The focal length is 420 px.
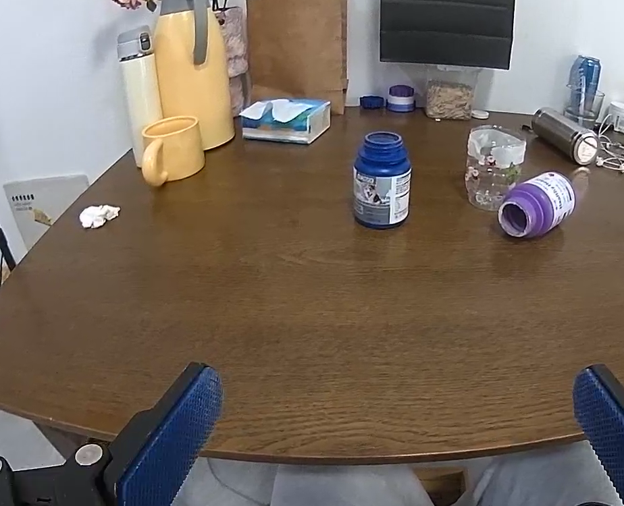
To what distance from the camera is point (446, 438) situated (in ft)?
0.819

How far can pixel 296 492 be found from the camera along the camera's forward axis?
0.343 meters

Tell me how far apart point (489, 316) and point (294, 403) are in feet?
0.604

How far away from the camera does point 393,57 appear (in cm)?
71.2

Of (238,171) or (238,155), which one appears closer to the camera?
(238,171)

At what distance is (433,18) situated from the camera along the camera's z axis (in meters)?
0.651

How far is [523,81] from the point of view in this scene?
2.619ft

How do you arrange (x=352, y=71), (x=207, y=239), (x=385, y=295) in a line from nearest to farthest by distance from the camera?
(x=385, y=295) < (x=207, y=239) < (x=352, y=71)

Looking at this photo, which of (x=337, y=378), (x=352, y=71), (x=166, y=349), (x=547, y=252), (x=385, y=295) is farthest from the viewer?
(x=352, y=71)

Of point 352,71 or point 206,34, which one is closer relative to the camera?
point 206,34

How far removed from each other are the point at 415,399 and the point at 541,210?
0.250 meters

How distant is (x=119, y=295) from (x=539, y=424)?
39.8 cm

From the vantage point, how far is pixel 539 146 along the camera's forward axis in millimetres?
667

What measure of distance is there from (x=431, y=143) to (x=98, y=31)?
85.7 centimetres

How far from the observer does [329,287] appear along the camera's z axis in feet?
1.278

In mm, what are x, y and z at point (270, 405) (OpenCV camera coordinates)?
(-33, 109, 287)

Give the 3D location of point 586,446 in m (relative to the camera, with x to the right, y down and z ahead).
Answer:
(0.274, 0.208, 0.330)

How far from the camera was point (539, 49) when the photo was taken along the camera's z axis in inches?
29.41

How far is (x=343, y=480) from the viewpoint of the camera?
0.346m

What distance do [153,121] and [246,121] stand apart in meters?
0.165

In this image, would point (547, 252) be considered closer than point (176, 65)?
Yes

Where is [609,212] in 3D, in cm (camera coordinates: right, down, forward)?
(40.5, -5.7, 46.6)

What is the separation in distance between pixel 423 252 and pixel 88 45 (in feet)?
3.231
